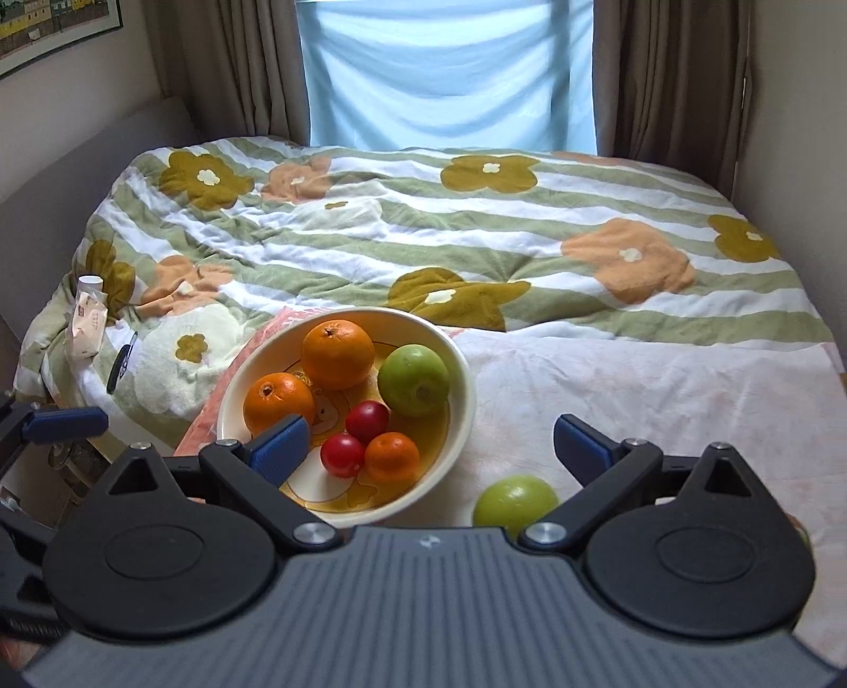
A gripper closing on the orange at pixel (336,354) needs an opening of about 5.8 centimeters.
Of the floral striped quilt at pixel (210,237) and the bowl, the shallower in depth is the bowl.
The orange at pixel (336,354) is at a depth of 29.8 centimeters.
